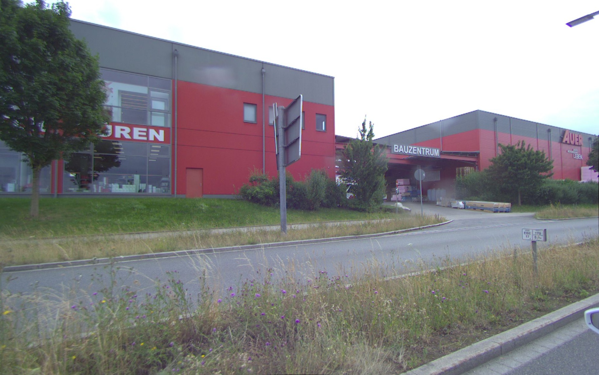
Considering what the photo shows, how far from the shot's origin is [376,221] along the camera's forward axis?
12.7 meters

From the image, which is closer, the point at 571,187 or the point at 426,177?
the point at 571,187

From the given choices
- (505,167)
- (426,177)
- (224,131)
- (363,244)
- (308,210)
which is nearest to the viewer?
(363,244)

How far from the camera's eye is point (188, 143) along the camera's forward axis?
22.4 m

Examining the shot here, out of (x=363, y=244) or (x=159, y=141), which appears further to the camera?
(x=159, y=141)

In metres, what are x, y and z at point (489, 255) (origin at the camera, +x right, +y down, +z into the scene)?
(3.41, 1.15, 5.57)

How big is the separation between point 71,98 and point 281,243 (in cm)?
1109

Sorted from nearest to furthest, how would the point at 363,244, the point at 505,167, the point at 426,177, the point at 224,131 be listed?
the point at 363,244, the point at 224,131, the point at 505,167, the point at 426,177

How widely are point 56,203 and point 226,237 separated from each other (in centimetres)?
1101

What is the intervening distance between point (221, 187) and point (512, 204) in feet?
88.8

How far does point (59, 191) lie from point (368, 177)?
65.6 feet

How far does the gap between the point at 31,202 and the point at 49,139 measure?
2913mm

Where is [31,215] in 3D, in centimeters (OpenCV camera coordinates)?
(-1173, 107, 1334)

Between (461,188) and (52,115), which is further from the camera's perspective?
(461,188)

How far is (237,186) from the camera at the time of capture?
21828 mm

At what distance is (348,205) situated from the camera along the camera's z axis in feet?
77.5

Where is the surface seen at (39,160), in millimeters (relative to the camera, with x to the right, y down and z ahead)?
(-11733, -1271, 13749)

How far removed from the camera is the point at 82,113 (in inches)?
516

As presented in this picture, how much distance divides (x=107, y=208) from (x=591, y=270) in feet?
60.1

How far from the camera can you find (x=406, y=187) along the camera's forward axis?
44.5 metres

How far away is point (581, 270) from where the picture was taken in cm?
541

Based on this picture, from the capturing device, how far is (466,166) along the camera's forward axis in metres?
37.6

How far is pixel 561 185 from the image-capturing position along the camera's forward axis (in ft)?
106
